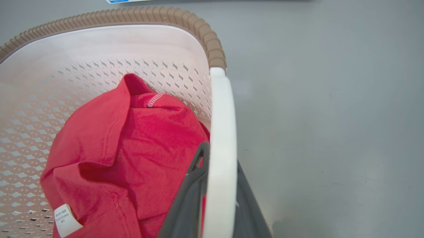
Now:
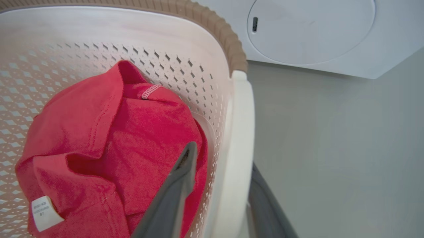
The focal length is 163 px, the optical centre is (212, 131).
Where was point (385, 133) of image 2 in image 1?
[361, 17]
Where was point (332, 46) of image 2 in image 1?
out of view
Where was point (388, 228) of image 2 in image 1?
[364, 73]
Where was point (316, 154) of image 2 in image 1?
[313, 38]
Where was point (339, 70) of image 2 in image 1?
out of view
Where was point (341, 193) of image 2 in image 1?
[331, 58]
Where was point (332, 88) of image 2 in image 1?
out of view
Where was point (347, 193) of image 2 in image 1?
[335, 58]
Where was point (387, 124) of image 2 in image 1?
[363, 10]
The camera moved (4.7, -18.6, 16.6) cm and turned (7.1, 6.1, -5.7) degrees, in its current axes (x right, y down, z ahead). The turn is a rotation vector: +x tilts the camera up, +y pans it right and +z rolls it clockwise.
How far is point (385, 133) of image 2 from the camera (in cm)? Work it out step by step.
In image 1: (361, 17)
Lens distortion: too large to triangulate
Depth by eye ≈ 25.0 cm
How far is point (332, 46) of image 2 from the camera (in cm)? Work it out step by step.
In image 1: out of view, so can't triangulate
Depth by eye ≈ 22.0 cm
